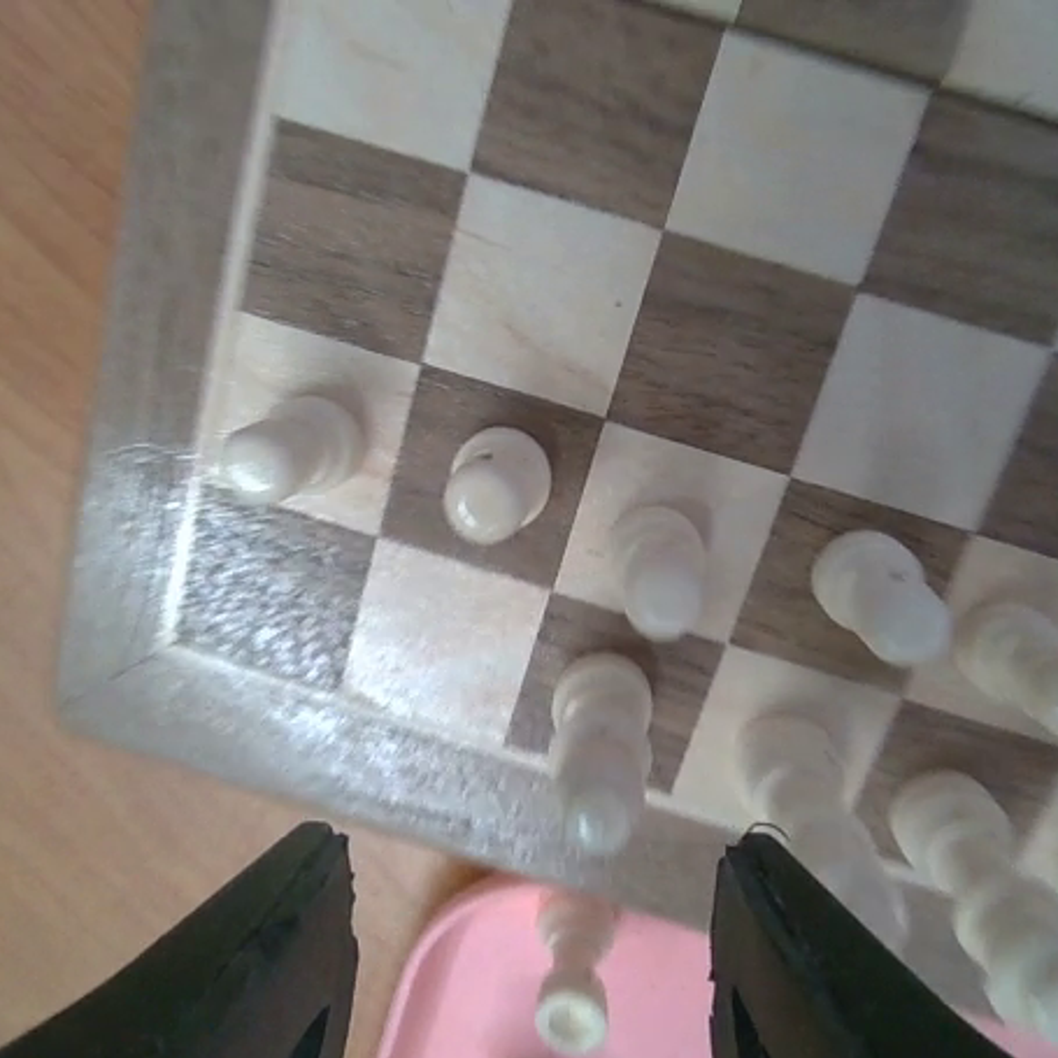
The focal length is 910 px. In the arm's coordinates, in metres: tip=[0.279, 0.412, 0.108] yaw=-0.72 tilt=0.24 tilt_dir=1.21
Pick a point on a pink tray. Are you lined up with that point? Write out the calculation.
Pink tray: pixel (461, 1021)
Spot straight below the gripper: (563, 748)
Gap right in the picture ≈ -0.026 m
Gap up in the picture ≈ -0.092 m
Picture right, in the arm's axes = (cos(yaw), sin(yaw)) = (cos(-0.72), sin(-0.72)) = (0.752, -0.659)
Picture up, in the arm's axes = (-sin(yaw), cos(yaw)) = (0.659, 0.752)
Move = gap right * picture right + gap up * picture up = -0.026 * (0.752, -0.659) + (-0.092) * (0.659, 0.752) = (-0.080, -0.052) m
Goal = tip + move = (0.279, 0.412) + (-0.080, -0.052) = (0.199, 0.360) m
Distance to move = sqrt((-0.080)^2 + (-0.052)^2) = 0.095 m
Lined up (within 0.02 m)? 0.095 >= 0.02, so no
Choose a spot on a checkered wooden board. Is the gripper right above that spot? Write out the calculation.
Checkered wooden board: pixel (796, 296)
Spot straight below the gripper: (563, 748)
Gap right in the picture ≈ 0.032 m
Gap up in the picture ≈ 0.063 m
Picture right, in the arm's axes = (cos(yaw), sin(yaw)) = (cos(-0.72), sin(-0.72)) = (0.752, -0.659)
Picture up, in the arm's axes = (-sin(yaw), cos(yaw)) = (0.659, 0.752)
Move = gap right * picture right + gap up * picture up = 0.032 * (0.752, -0.659) + 0.063 * (0.659, 0.752) = (0.066, 0.026) m
Goal = tip + move = (0.279, 0.412) + (0.066, 0.026) = (0.345, 0.438) m
Distance to move = sqrt(0.066^2 + 0.026^2) = 0.071 m
Lined up (within 0.02 m)? 0.071 >= 0.02, so no
